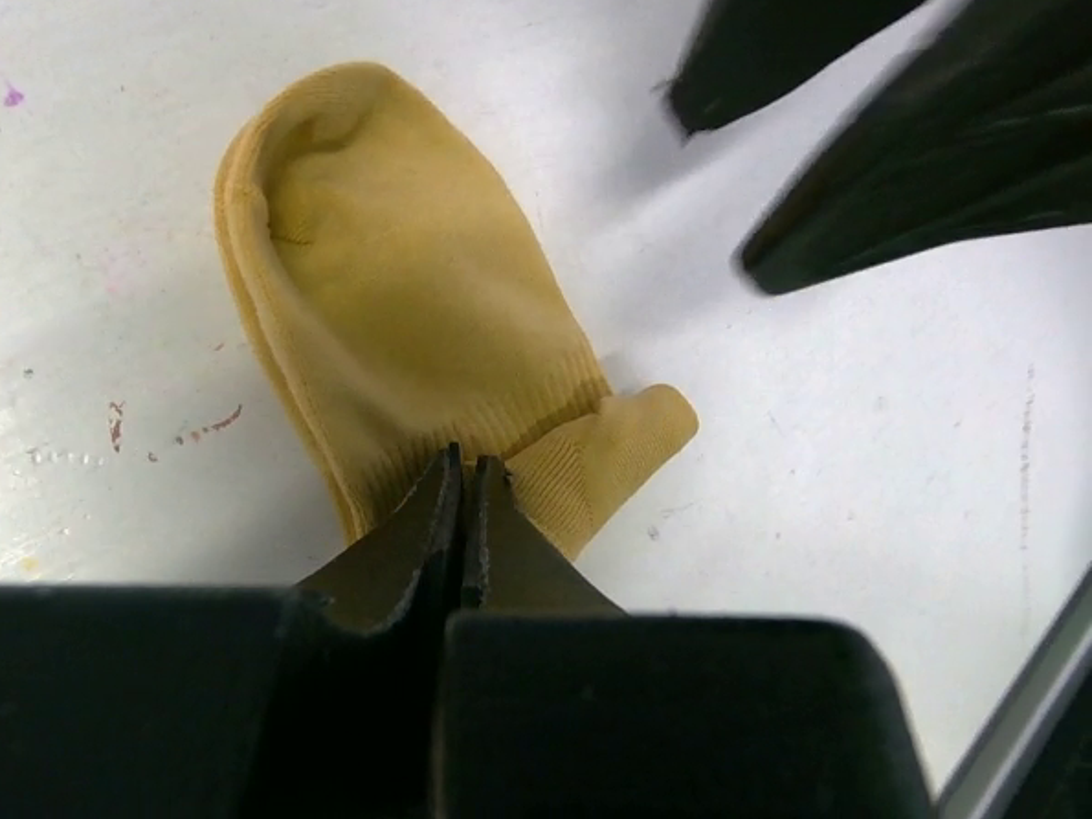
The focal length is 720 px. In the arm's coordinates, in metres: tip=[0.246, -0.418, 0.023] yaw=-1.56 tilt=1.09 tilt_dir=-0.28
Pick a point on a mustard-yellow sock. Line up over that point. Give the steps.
Mustard-yellow sock: at (408, 320)
Spot straight below the gripper: (450, 470)
Gap right in the picture ≈ -0.015 m
Gap up in the picture ≈ 0.030 m
Picture right, in the arm's axes = (cos(yaw), sin(yaw)) = (cos(-1.56), sin(-1.56)) = (0.011, -1.000)
Picture up, in the arm's axes = (-sin(yaw), cos(yaw)) = (1.000, 0.011)
Move = gap right × picture right + gap up × picture up = -0.015 × (0.011, -1.000) + 0.030 × (1.000, 0.011) = (0.030, 0.015) m
Goal = tip + move = (0.246, -0.418) + (0.030, 0.015) = (0.276, -0.403) m
Distance to move = √(0.030² + 0.015²) = 0.034 m
Lined up to begin with (within 0.02 m)? 0.034 ≥ 0.02, so no
